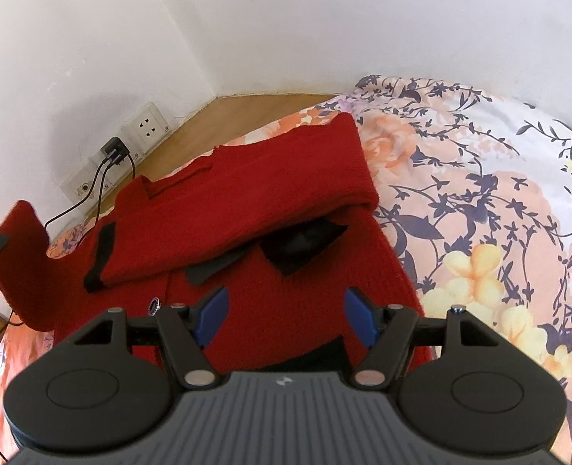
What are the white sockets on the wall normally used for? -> Supplying electricity to devices
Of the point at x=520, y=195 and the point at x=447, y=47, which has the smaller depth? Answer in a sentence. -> Between the point at x=520, y=195 and the point at x=447, y=47, the one closer to the camera is the point at x=520, y=195.
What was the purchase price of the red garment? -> Cannot be determined from the photo
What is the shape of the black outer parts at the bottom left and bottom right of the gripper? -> They have a rounded, disc-like shape.
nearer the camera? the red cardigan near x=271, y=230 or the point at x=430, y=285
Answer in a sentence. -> Comparing the red cardigan near x=271, y=230 and the point at x=430, y=285, the smaller distance from the camera belongs to the point at x=430, y=285.
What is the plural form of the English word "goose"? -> The plural form of "goose" is "geese".
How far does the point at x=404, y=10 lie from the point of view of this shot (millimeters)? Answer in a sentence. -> Looking through the camera, the point at x=404, y=10 is about 253 millimeters away.
